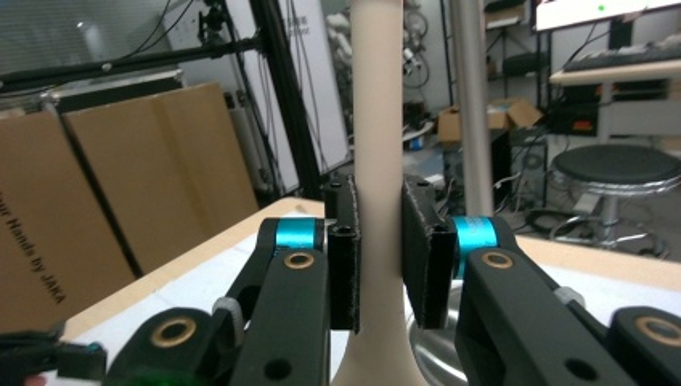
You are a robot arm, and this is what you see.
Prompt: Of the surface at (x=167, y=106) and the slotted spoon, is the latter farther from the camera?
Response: not visible

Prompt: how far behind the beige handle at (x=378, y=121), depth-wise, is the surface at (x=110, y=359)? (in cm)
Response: 29

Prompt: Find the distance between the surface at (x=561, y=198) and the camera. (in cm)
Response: 167

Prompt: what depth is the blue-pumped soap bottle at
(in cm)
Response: not in the image

